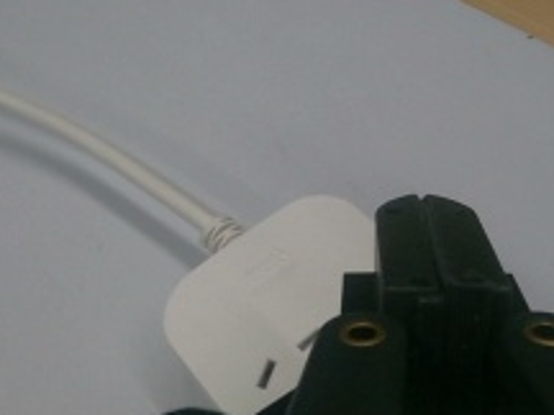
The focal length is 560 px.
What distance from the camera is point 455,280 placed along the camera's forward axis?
7.2 cm

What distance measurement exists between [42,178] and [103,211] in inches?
1.26

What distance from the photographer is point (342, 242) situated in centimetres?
16.5

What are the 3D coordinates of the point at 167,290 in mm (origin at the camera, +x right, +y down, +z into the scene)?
(-36, 28, 198)

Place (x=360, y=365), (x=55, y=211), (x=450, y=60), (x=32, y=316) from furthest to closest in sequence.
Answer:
(x=450, y=60), (x=55, y=211), (x=32, y=316), (x=360, y=365)

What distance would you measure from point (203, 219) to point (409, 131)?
0.098m

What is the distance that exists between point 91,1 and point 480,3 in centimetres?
21.2

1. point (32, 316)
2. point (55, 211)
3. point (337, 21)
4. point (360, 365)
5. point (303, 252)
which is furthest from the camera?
point (337, 21)

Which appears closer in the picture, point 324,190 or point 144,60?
point 324,190

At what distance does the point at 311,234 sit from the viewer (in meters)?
0.168

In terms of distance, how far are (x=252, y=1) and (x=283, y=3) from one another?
0.016m

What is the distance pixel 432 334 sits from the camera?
0.236 ft

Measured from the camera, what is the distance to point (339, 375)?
2.48 inches

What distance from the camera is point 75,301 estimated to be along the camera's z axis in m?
0.199

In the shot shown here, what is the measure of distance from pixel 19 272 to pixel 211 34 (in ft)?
0.465

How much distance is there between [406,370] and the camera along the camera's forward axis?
0.064 metres

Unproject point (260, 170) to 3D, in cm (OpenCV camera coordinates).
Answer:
(-0.6, -1.5, 22.6)

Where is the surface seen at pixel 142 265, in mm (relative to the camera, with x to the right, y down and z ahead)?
(-46, 20, 205)

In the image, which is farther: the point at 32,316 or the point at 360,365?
the point at 32,316

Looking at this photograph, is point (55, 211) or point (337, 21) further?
point (337, 21)

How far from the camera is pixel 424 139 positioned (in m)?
0.229

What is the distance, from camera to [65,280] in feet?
0.670

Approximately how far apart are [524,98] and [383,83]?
64 millimetres
